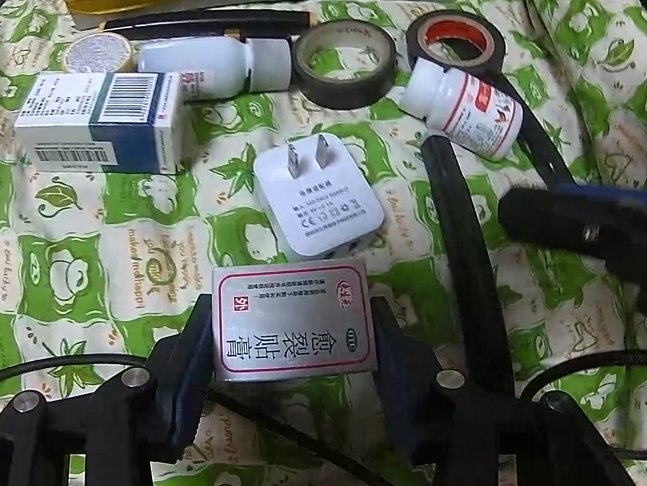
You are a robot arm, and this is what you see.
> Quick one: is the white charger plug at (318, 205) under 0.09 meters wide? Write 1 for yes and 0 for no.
1
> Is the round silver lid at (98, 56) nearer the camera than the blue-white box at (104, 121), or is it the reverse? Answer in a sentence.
Of the round silver lid at (98, 56) and the blue-white box at (104, 121), the lower depth value goes to the blue-white box.
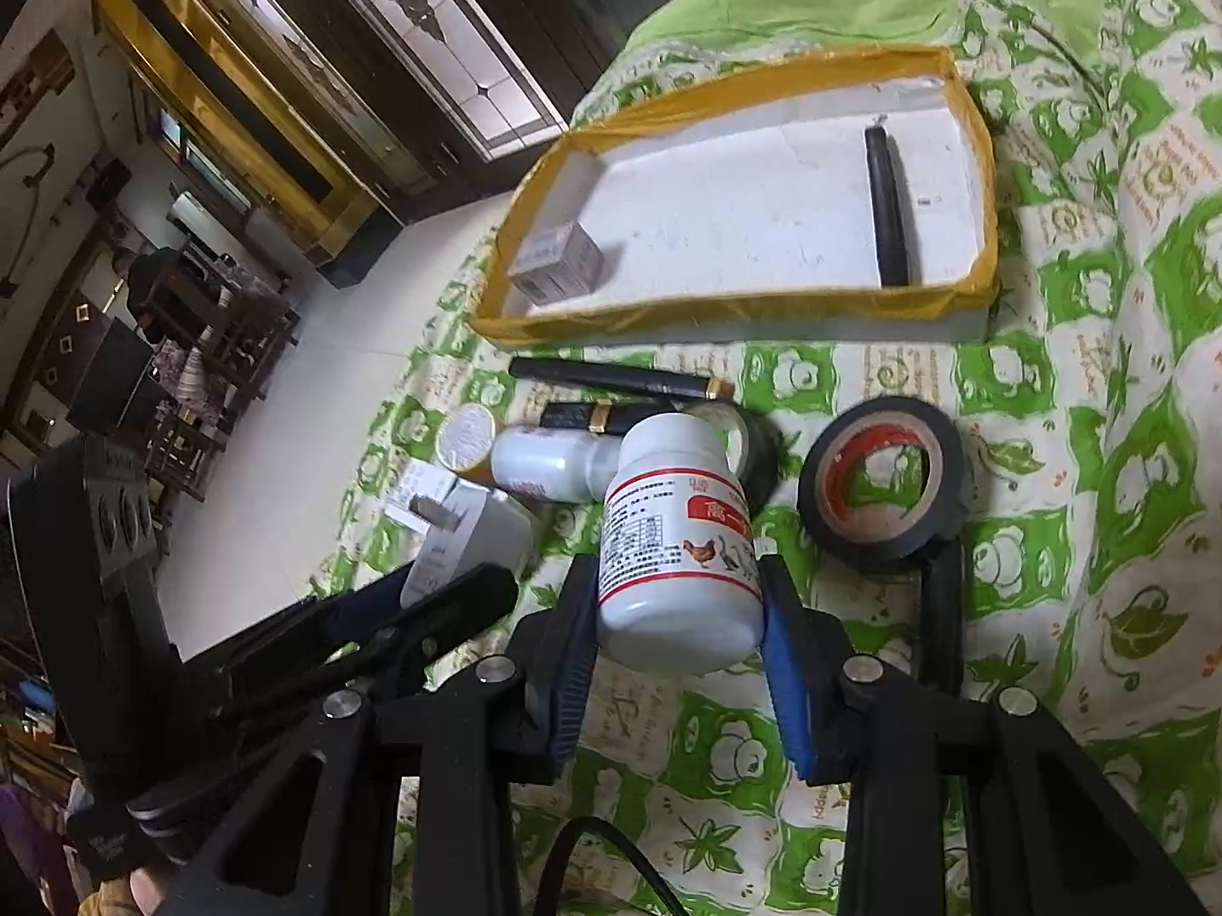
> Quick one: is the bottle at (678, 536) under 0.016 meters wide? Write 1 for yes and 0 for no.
0
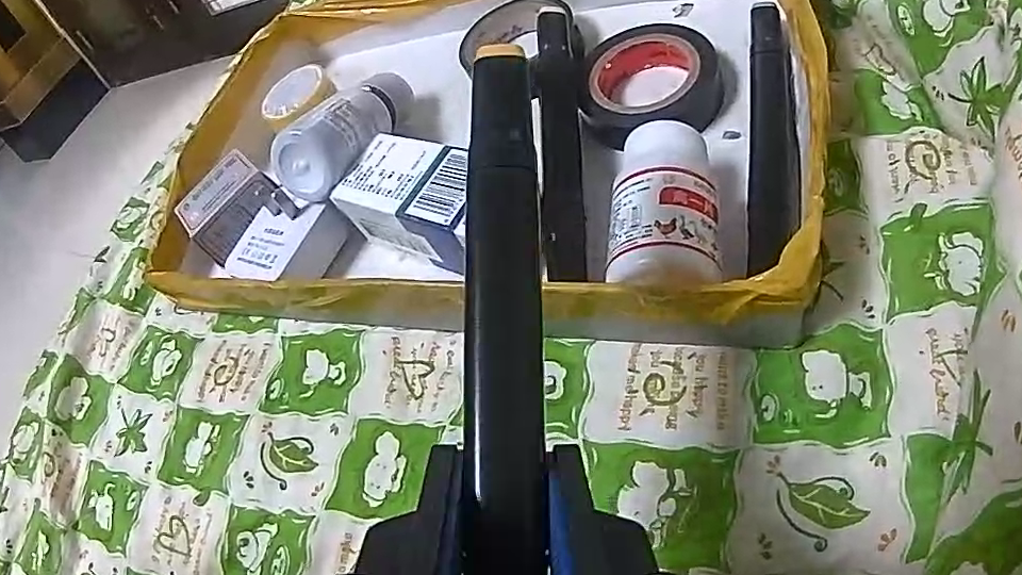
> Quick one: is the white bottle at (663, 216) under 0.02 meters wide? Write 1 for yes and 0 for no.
0
